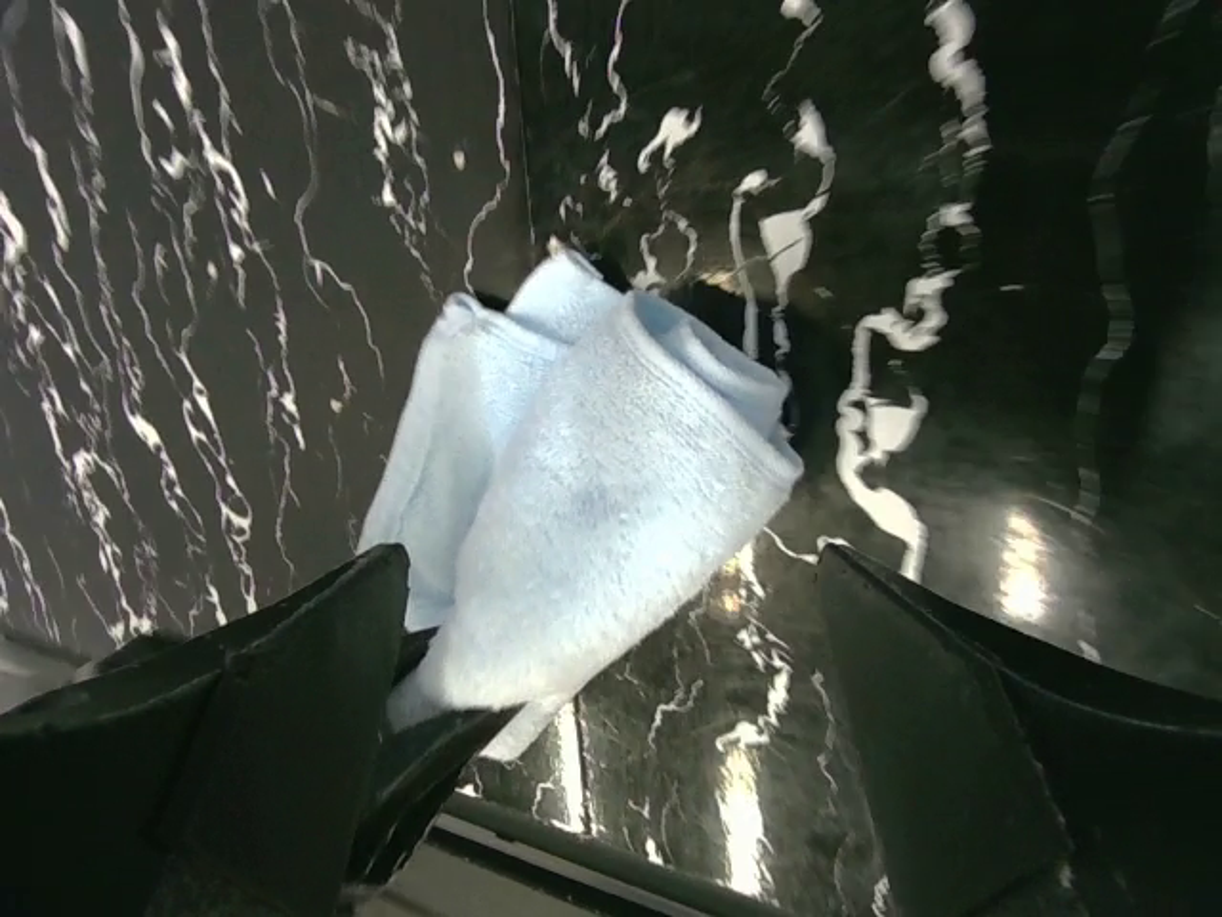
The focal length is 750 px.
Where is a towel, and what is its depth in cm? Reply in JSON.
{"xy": [646, 463], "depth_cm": 20.8}
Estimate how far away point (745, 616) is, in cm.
26.3
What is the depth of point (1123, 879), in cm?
6.3
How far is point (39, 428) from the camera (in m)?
0.47
